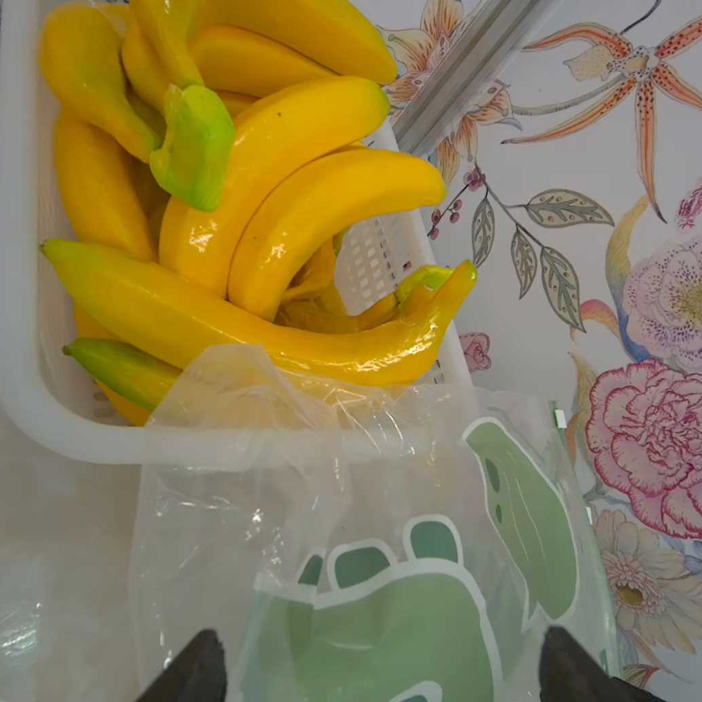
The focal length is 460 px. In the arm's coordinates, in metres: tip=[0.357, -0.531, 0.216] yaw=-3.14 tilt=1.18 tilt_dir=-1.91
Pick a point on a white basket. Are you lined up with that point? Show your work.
White basket: pixel (48, 395)
Where the gripper would land if lowered vertically: (125, 694)
Gap right in the image ≈ -0.075 m
Gap up in the image ≈ 0.080 m
Image right, in the arm's axes = (cos(yaw), sin(yaw)) = (cos(-3.14), sin(-3.14)) = (-1.000, -0.002)
Image up, in the arm's axes = (-sin(yaw), cos(yaw)) = (0.002, -1.000)
Move = gap right × image right + gap up × image up = -0.075 × (-1.000, -0.002) + 0.080 × (0.002, -1.000) = (0.075, -0.080) m
Goal = tip + move = (0.357, -0.531) + (0.075, -0.080) = (0.432, -0.611) m
Length of the move = √(0.075² + (-0.080)²) = 0.110 m
Lined up (within 0.02 m)? 0.110 ≥ 0.02, so no
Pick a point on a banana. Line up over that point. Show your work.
Banana: pixel (352, 185)
Where the gripper would land if lowered vertically: (125, 694)
Gap right in the image ≈ 0.013 m
Gap up in the image ≈ 0.221 m
Image right, in the arm's axes = (cos(yaw), sin(yaw)) = (cos(-3.14), sin(-3.14)) = (-1.000, -0.002)
Image up, in the arm's axes = (-sin(yaw), cos(yaw)) = (0.002, -1.000)
Move = gap right × image right + gap up × image up = 0.013 × (-1.000, -0.002) + 0.221 × (0.002, -1.000) = (-0.013, -0.221) m
Goal = tip + move = (0.357, -0.531) + (-0.013, -0.221) = (0.344, -0.752) m
Length of the move = √((-0.013)² + (-0.221)²) = 0.221 m
Already lined up (within 0.02 m)? 0.221 ≥ 0.02, so no
